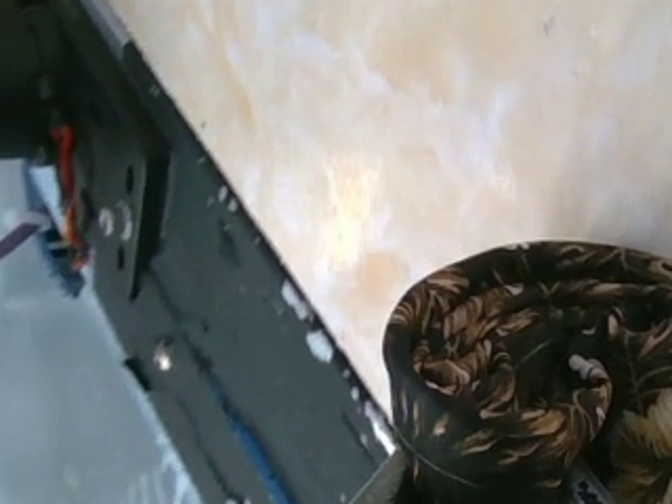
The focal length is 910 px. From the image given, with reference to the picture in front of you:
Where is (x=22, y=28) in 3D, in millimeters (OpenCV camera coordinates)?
(-110, -79, 363)

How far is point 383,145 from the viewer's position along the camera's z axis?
0.210 meters

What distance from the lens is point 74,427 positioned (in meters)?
0.474

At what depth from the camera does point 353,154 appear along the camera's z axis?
221 mm

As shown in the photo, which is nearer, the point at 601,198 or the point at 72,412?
the point at 601,198

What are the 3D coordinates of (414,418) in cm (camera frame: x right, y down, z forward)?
(1.0, 2.2, 11.9)

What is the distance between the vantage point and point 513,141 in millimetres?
171

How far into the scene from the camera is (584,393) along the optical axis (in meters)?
0.119

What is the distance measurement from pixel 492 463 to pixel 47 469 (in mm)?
471

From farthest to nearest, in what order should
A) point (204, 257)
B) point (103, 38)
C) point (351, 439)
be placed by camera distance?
point (103, 38) → point (204, 257) → point (351, 439)

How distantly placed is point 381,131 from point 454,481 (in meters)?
0.111

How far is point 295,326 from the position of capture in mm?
259

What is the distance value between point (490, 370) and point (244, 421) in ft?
0.607

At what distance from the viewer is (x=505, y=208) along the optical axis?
17.6 centimetres

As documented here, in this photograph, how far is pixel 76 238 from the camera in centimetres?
39.6

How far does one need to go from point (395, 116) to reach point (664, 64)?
7.6 centimetres

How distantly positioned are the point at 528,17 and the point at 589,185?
0.033m

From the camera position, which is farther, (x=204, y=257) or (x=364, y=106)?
(x=204, y=257)

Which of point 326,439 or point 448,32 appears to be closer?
point 448,32

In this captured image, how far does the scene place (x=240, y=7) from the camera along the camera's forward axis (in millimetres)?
261

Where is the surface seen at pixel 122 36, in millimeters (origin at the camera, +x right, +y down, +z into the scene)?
(-71, -74, 343)

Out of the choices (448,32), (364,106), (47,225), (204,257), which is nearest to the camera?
(448,32)

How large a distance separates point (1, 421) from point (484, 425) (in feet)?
1.879
